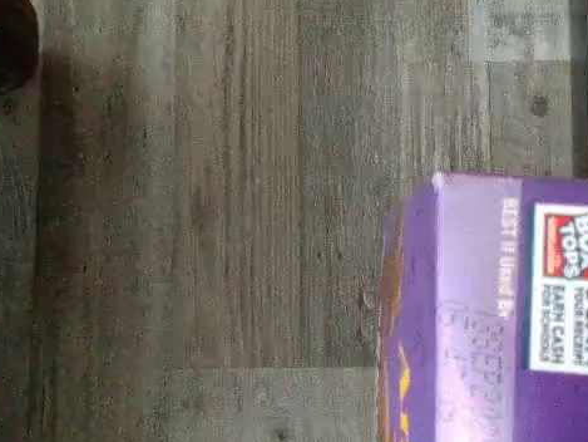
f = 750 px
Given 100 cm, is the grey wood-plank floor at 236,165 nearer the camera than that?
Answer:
yes
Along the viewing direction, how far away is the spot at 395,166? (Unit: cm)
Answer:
approximately 61.3 cm
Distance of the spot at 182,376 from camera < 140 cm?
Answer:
yes
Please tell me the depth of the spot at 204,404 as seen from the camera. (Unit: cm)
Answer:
approximately 59.9 cm
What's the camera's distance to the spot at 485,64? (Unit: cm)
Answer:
approximately 61.8 cm
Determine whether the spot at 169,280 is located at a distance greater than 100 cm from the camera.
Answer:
no
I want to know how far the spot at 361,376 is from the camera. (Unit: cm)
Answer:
approximately 59.3 cm
